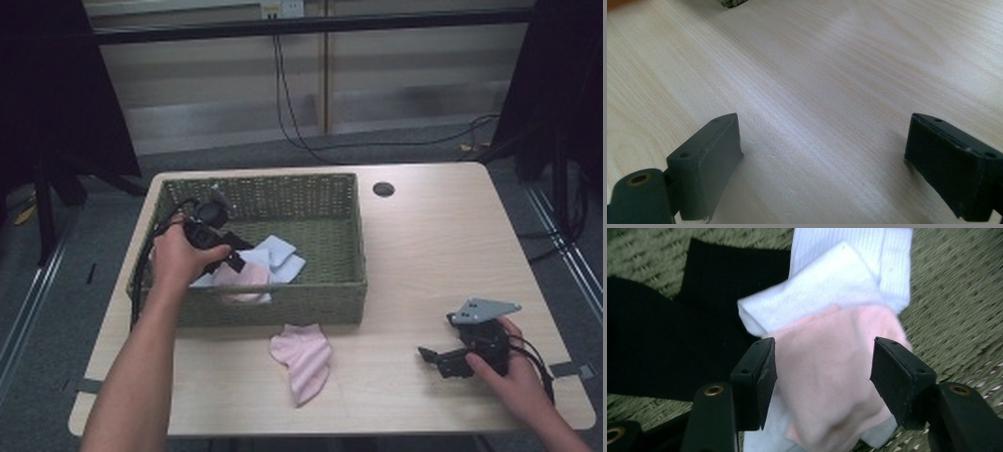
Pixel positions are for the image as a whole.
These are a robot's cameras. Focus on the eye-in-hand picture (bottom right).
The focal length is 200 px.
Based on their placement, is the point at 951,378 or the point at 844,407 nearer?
the point at 844,407

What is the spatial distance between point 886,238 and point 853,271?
0.060 m

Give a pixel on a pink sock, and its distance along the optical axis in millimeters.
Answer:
(836, 387), 126 millimeters

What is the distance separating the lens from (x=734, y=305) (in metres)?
0.146

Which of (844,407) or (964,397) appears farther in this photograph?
(844,407)

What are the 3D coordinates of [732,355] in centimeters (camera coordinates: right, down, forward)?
(-4.9, 1.0, 13.6)

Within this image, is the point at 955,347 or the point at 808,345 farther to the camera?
the point at 955,347

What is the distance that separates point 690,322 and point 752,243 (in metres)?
0.079

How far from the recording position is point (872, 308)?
0.459 feet

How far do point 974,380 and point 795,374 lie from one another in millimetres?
142

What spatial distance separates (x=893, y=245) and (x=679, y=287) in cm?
17.4

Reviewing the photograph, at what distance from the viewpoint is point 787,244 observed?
0.539 ft

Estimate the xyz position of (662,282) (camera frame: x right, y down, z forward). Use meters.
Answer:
(-0.108, -0.044, 0.152)

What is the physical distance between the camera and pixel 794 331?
0.131 metres

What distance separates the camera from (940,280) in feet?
0.602

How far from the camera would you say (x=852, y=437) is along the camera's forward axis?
0.431 ft

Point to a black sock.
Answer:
(658, 340)

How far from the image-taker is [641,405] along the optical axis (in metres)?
0.148

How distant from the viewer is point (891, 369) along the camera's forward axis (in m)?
0.083
